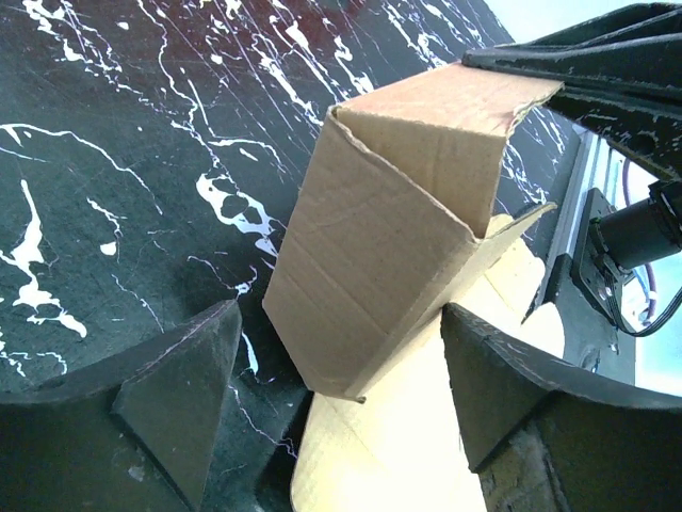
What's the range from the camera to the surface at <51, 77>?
179mm.
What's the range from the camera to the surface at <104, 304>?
157mm.
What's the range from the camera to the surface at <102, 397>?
67mm.
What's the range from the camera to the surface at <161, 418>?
89mm.
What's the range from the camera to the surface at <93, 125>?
182mm.
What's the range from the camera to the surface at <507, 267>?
324mm.
